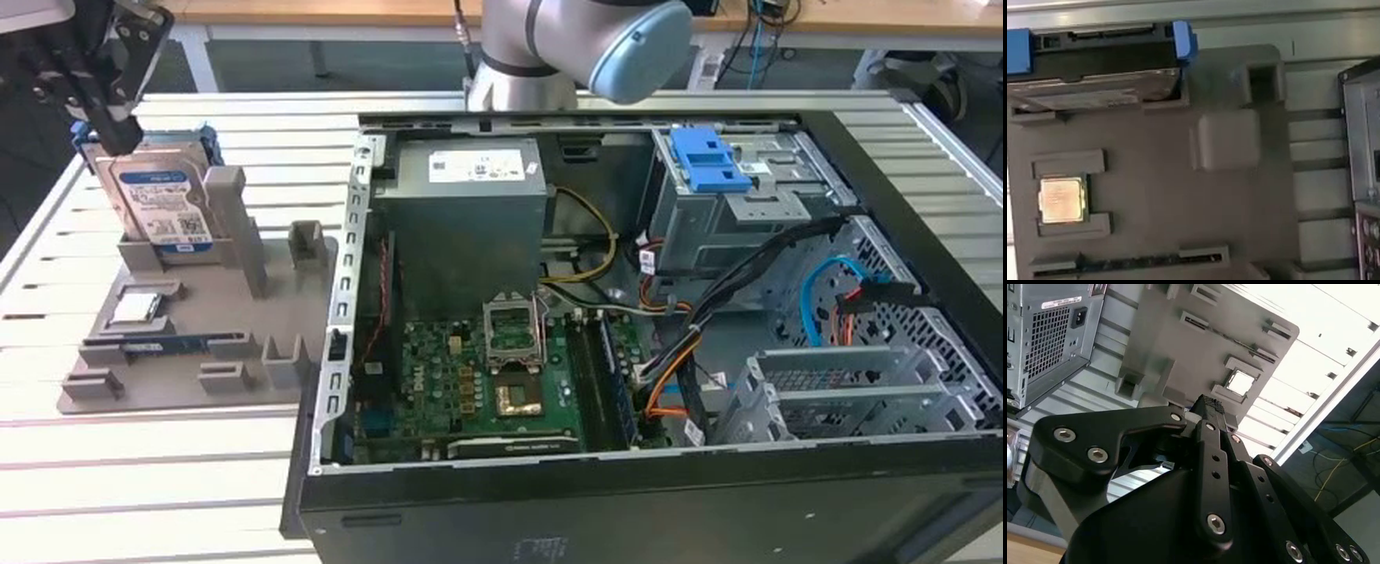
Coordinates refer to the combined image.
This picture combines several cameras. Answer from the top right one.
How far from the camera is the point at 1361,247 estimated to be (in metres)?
0.373

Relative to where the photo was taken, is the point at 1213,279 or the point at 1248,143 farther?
the point at 1213,279

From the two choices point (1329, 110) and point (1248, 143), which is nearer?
point (1248, 143)

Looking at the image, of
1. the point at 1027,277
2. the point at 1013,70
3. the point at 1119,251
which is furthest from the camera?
the point at 1119,251

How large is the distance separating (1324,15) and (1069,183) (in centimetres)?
24.2

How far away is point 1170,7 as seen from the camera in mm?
382

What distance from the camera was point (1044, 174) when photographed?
350 mm

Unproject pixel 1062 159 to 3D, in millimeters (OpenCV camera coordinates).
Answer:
(-98, 15, 353)

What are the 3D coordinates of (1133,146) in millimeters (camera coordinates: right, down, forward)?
(-47, 5, 365)

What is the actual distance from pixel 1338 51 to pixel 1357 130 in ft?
0.216

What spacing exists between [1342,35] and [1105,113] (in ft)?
0.656

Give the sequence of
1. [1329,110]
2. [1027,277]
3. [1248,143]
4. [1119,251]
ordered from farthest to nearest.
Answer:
[1329,110]
[1119,251]
[1027,277]
[1248,143]

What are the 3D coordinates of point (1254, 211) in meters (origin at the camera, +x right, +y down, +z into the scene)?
(0.047, 0.056, 0.375)

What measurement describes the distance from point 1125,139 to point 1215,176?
0.244 feet

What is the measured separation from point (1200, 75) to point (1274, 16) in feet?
0.259

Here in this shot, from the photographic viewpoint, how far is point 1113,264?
35.4cm

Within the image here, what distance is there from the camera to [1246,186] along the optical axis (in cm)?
37.5

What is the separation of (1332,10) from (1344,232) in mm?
179

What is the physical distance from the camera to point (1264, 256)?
1.228 ft

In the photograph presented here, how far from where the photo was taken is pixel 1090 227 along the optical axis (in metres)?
0.353

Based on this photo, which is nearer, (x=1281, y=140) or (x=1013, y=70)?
(x=1013, y=70)

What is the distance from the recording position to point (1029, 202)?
356mm

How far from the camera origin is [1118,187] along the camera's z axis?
36.3 centimetres
